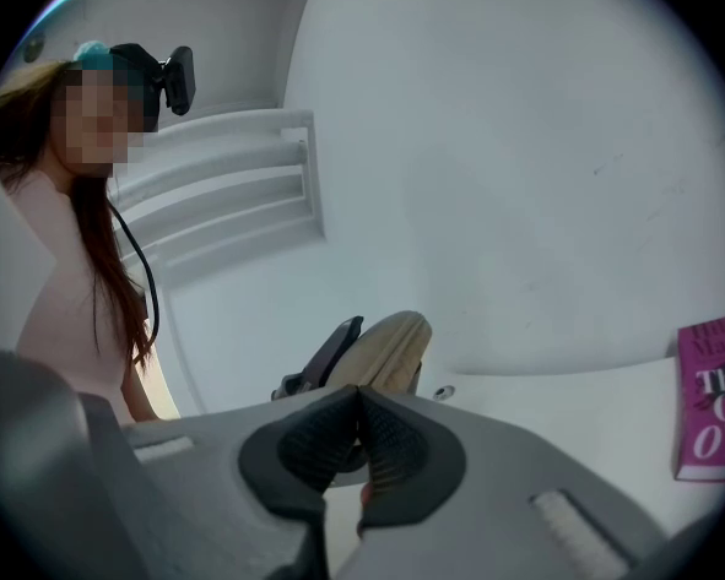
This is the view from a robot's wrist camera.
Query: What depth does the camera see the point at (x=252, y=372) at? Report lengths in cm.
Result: 77.4
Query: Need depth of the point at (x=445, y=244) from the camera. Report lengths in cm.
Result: 46.6
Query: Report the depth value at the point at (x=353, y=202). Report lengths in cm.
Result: 74.0
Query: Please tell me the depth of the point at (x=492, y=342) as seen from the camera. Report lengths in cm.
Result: 42.5
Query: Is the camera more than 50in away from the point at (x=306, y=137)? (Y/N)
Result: N.
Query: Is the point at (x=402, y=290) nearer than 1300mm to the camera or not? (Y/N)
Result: Y.
